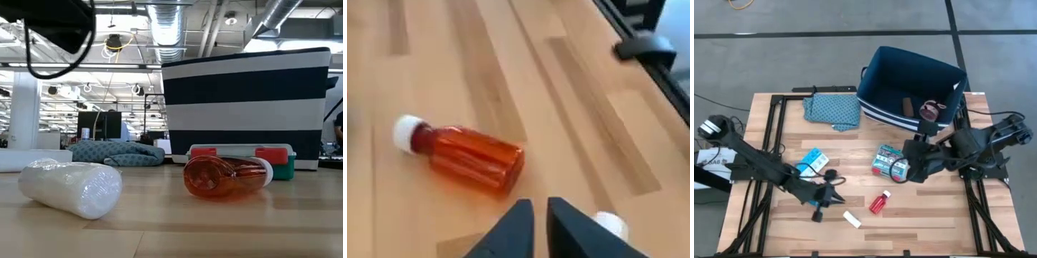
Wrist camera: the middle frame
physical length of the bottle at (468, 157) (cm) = 11
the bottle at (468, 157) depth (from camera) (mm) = 278
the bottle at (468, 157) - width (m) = 0.04
